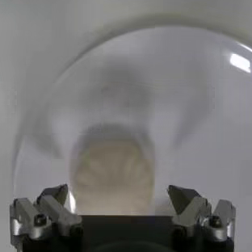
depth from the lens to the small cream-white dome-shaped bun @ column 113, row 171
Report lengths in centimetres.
The camera is 26.7 cm from the small cream-white dome-shaped bun @ column 113, row 171.
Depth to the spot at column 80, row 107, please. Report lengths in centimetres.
The depth is 25.7 cm.
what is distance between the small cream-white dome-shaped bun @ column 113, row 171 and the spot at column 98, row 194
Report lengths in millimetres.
The distance is about 31 mm.
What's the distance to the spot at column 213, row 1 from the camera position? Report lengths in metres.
The depth is 0.293 m.
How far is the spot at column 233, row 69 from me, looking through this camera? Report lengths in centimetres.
28.3 cm or so.
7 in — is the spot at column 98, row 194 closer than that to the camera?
No.
